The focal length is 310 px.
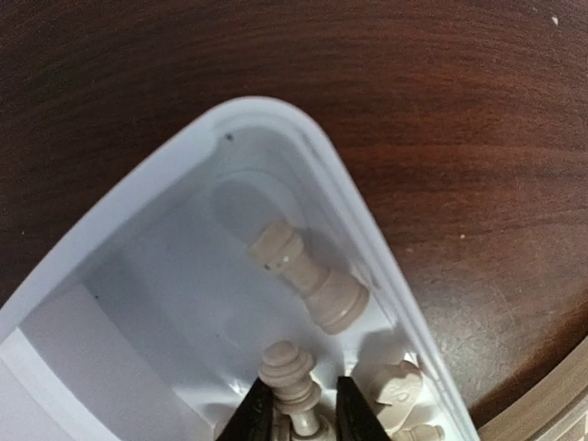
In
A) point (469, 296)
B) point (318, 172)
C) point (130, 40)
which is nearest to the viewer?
point (318, 172)

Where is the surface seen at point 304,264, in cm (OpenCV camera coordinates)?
(0.1, 0.8, 7.5)

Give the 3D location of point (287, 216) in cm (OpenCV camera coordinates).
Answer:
(-0.4, -0.4, 8.3)

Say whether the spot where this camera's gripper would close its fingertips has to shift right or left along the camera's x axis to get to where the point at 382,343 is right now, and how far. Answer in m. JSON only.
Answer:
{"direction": "right", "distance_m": 0.024}

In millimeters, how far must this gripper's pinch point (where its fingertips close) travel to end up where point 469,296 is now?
65

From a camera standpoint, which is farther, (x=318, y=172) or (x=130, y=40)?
(x=130, y=40)

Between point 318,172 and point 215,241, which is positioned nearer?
point 318,172

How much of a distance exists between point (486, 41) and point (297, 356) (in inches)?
4.61

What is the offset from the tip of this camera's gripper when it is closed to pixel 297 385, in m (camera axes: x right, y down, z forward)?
(-0.003, -0.010, -0.015)

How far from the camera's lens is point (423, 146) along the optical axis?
0.280 feet

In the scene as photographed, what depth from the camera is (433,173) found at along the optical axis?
0.087 meters

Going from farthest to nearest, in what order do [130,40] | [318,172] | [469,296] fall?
[469,296] → [130,40] → [318,172]

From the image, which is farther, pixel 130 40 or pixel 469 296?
pixel 469 296

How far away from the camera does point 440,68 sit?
3.18 inches

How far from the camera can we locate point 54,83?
72 millimetres

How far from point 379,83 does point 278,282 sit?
0.064 metres

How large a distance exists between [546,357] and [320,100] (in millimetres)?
152

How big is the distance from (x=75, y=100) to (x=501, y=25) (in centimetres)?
14.6

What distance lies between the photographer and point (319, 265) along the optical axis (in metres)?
0.077

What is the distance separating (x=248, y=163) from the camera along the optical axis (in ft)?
0.260

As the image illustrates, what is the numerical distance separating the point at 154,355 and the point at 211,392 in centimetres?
2.3

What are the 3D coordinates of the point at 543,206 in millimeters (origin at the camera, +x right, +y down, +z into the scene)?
(91, -9, 93)

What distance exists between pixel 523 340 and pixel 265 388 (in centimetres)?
10.9

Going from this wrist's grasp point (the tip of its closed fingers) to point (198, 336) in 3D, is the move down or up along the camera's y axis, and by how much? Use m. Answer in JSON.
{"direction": "up", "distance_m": 0.020}

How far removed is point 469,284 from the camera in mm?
96

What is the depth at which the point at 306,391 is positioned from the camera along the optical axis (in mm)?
79

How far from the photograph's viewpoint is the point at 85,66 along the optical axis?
7.2cm
